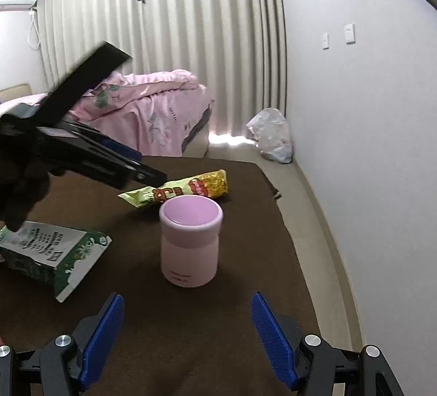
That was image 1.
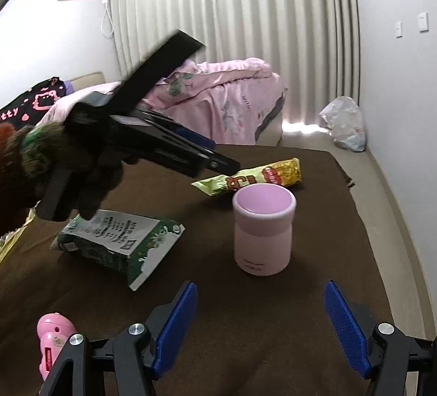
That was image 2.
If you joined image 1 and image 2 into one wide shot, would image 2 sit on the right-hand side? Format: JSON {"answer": "no"}
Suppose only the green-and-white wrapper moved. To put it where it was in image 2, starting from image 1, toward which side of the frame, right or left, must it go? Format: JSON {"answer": "right"}
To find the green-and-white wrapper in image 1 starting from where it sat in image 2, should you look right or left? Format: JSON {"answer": "left"}
